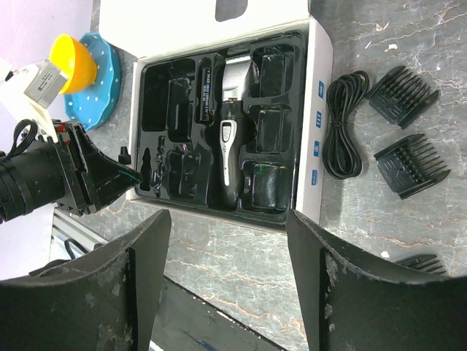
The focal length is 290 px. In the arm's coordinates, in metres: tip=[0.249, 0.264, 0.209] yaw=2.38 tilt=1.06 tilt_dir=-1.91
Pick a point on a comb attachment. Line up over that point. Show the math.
Comb attachment: pixel (401, 95)
Where the gripper would land: (338, 202)
Offset right in the picture ≈ 0.064 m
Offset up in the picture ≈ 0.101 m
Picture right, in the arm's axes = (cos(yaw), sin(yaw)) = (cos(2.38), sin(2.38)) = (-0.724, 0.690)
Picture up, in the arm's axes = (-sin(yaw), cos(yaw)) = (-0.690, -0.724)
Move = offset right × picture right + offset up × picture up = 0.064 × (-0.724, 0.690) + 0.101 × (-0.690, -0.724) = (-0.116, -0.029) m
New position = tip + move = (0.249, 0.264) + (-0.116, -0.029) = (0.133, 0.235) m
Length of the move = √((-0.116)² + (-0.029)²) = 0.120 m
Lined up before the move (within 0.02 m)? 0.120 ≥ 0.02, so no
